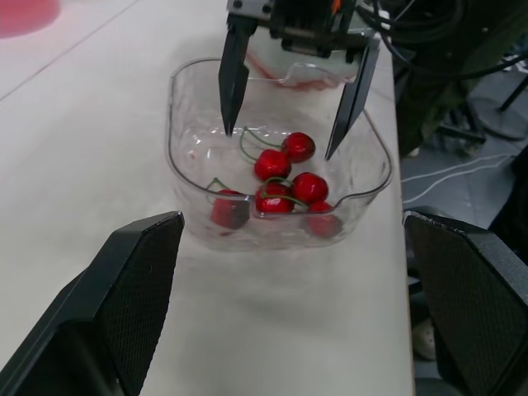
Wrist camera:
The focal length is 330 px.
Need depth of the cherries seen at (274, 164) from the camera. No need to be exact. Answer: About 28 cm
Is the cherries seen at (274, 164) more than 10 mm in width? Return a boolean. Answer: True
